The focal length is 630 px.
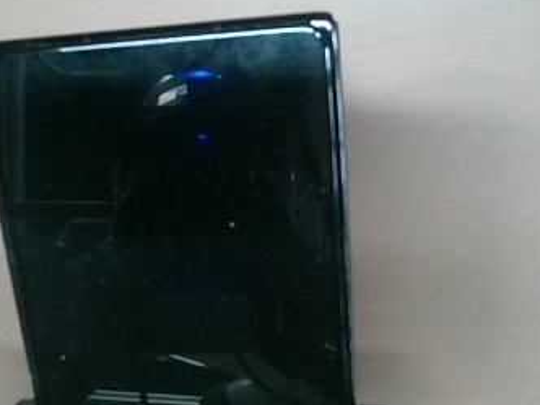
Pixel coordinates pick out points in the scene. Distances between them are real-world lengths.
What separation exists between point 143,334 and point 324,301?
36 mm

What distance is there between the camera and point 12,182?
118mm

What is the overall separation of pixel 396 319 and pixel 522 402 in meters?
0.05

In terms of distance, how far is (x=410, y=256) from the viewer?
0.18m

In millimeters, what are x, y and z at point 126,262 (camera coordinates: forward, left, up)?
(120, 28, -12)

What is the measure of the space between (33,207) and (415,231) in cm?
10.9

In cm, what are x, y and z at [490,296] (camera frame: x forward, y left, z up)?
(18.8, -6.5, -2.8)

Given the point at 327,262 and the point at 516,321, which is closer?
the point at 327,262

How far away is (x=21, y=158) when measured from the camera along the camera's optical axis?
0.12 metres

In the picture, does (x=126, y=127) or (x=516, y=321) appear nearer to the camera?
(x=126, y=127)

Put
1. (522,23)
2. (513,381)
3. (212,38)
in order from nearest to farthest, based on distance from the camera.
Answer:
(212,38), (522,23), (513,381)

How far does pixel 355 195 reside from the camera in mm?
182

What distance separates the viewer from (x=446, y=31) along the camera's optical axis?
0.17 meters

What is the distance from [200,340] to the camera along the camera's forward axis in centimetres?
12.3

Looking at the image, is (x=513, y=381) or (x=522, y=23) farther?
(x=513, y=381)

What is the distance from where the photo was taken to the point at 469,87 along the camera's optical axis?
175 millimetres

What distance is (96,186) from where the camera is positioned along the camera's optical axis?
0.12m

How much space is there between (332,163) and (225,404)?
53 millimetres

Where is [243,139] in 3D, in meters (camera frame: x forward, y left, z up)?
(0.113, 0.005, 0.011)

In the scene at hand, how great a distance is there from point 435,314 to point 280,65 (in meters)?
0.11

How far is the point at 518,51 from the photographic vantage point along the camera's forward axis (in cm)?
17.3

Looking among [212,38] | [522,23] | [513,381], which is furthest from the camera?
[513,381]

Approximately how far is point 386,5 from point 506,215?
6.9 centimetres
